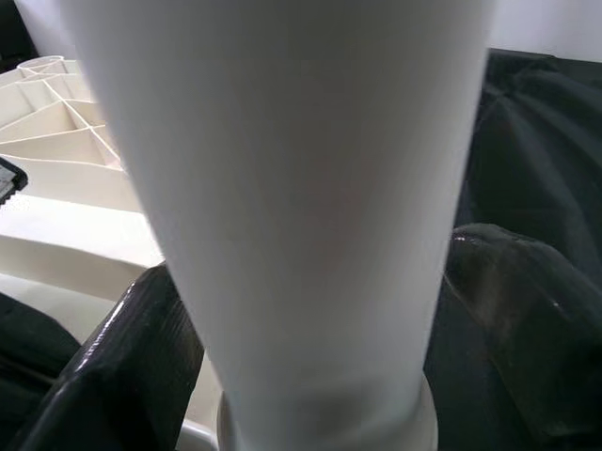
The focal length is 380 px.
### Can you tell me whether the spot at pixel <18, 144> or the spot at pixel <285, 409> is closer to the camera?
The spot at pixel <285, 409>.

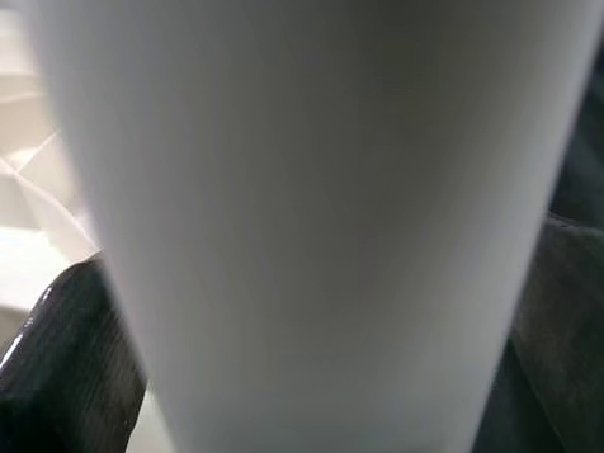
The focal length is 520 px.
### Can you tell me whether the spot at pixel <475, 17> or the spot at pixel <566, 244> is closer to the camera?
The spot at pixel <475, 17>.

